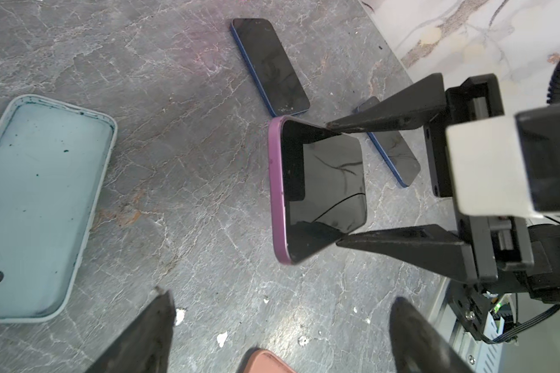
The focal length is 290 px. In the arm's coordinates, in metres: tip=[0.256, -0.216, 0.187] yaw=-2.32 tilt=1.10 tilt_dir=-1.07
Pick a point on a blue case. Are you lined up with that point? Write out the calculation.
Blue case: pixel (13, 210)
Where the gripper would land if lowered vertically: (160, 321)
Offset right in the image ~ -0.114 m
Offset up in the image ~ 0.064 m
Image right, in the arm's axes = (cos(yaw), sin(yaw)) = (cos(-2.32), sin(-2.32)) = (-0.681, -0.732)
Image up, in the arm's axes = (-sin(yaw), cos(yaw)) = (0.732, -0.681)
Move = offset right * image right + offset up * image up = -0.114 * (-0.681, -0.732) + 0.064 * (0.732, -0.681) = (0.124, 0.040) m
Target = tip + move = (0.256, -0.216) + (0.124, 0.040) = (0.380, -0.176) m
Length of the move = sqrt(0.124**2 + 0.040**2) = 0.130 m
Lined up (within 0.02 m)? 0.130 >= 0.02, so no
